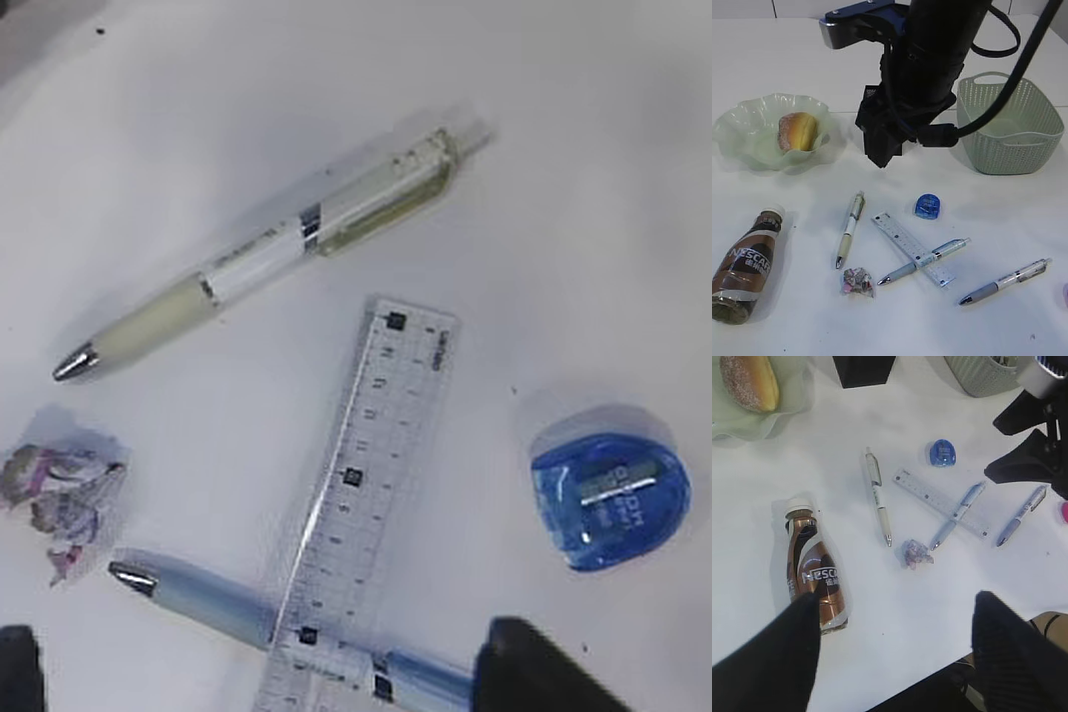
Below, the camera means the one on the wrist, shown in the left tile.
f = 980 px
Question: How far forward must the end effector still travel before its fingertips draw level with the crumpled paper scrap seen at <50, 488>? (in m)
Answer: Measured along the approach axis, the fingertips are short of the crumpled paper scrap seen at <50, 488> by 0.159 m.

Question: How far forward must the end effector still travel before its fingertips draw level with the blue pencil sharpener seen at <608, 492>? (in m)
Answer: Measured along the approach axis, the fingertips are short of the blue pencil sharpener seen at <608, 492> by 0.151 m.

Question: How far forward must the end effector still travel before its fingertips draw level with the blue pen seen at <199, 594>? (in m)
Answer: Measured along the approach axis, the fingertips are short of the blue pen seen at <199, 594> by 0.157 m.

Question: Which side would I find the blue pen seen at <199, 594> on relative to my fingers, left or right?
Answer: Relative to the gripper, the blue pen seen at <199, 594> is on the left.

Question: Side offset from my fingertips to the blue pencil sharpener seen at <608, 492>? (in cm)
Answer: To be in line with the blue pencil sharpener seen at <608, 492>, the fingertips should slide 10.6 cm to the right.

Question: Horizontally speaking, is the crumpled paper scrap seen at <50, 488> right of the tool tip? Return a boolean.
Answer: false

